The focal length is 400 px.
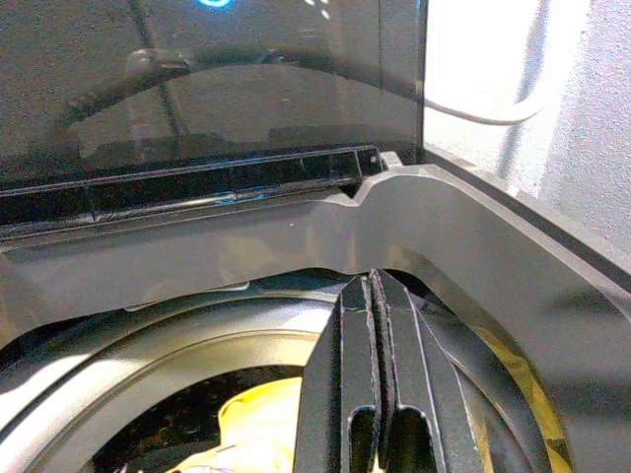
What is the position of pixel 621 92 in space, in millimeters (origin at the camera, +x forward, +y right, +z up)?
(517, 403, 192)

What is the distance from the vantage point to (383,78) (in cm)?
29.9

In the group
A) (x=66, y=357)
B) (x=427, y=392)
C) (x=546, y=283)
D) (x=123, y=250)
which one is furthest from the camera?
(x=66, y=357)

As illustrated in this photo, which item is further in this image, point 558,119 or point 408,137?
point 558,119

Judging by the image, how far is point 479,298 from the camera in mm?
272

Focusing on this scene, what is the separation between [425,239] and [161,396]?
0.940 ft

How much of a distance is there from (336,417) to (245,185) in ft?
0.777

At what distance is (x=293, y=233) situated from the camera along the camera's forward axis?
0.306 meters

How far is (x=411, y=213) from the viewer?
30.0 cm

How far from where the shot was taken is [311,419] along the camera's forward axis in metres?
0.067

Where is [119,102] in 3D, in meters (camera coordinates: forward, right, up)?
(0.249, -0.124, 0.085)

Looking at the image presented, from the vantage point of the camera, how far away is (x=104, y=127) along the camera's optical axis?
25.2cm

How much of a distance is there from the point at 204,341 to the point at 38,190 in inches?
7.71

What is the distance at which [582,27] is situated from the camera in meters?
0.538

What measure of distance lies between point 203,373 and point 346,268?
0.621ft

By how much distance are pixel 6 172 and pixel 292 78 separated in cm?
19.3

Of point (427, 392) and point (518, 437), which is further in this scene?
point (518, 437)

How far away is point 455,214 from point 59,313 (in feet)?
0.942

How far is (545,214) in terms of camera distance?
9.33 inches

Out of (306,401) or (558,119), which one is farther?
(558,119)

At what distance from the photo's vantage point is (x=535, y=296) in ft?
0.752

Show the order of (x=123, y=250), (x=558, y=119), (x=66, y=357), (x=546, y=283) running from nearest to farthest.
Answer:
(x=546, y=283), (x=123, y=250), (x=66, y=357), (x=558, y=119)

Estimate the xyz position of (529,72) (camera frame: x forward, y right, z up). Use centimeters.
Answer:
(53.6, 29.2, 22.6)
